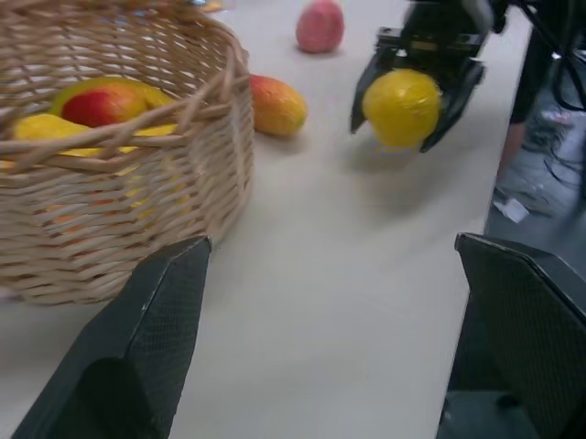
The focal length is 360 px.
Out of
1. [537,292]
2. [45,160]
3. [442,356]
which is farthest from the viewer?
[442,356]

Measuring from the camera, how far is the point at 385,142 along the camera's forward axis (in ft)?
0.862

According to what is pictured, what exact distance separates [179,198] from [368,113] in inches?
5.97

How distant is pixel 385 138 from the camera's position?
0.259 metres

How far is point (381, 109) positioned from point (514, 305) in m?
0.197

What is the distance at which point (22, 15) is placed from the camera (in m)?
0.243

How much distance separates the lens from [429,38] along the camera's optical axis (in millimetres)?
272

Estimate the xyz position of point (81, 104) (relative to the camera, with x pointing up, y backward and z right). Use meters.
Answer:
(0.088, -0.269, -0.157)

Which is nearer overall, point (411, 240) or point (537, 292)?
point (537, 292)

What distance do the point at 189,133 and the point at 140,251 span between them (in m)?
0.070

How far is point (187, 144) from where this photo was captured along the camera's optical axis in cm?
16.4

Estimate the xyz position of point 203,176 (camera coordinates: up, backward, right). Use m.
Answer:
(0.024, -0.188, -0.046)

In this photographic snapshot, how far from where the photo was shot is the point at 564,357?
0.063 metres

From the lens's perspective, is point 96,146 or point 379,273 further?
point 379,273

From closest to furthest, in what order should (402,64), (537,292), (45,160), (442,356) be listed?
(537,292), (45,160), (442,356), (402,64)

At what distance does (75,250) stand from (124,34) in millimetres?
192

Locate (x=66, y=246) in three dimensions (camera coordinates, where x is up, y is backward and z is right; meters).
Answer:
(-0.012, -0.170, -0.106)

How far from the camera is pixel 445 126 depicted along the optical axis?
0.860 feet

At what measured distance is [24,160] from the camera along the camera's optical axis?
0.451 feet

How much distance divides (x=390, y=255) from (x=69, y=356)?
219mm

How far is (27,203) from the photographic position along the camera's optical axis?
0.149m

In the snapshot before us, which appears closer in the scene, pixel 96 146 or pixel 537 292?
pixel 537 292

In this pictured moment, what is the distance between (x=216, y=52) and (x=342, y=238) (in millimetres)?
157
